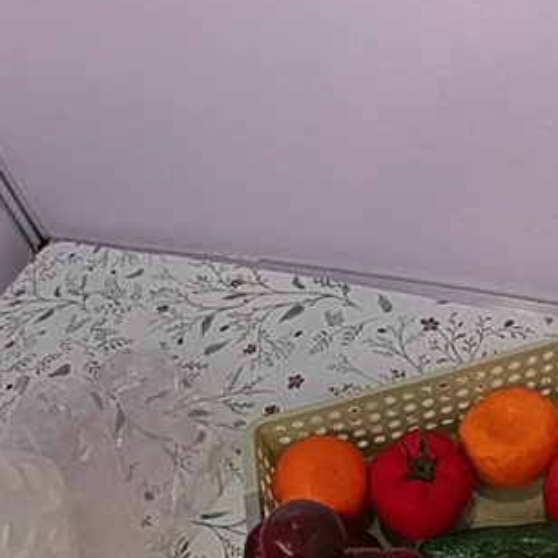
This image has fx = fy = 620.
Can you estimate how wide the red fruit at (420, 480) actually is?
Best guess: 76 mm.
